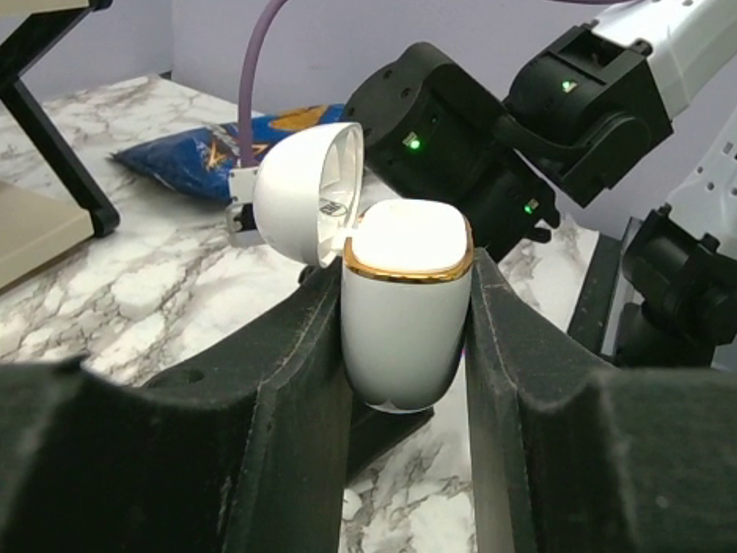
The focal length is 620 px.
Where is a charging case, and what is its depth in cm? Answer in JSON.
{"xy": [407, 250], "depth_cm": 11.0}
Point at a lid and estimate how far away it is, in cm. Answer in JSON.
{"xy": [310, 178], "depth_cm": 12.0}
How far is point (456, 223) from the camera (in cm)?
12.1
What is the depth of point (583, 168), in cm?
31.9
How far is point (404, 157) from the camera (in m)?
0.293
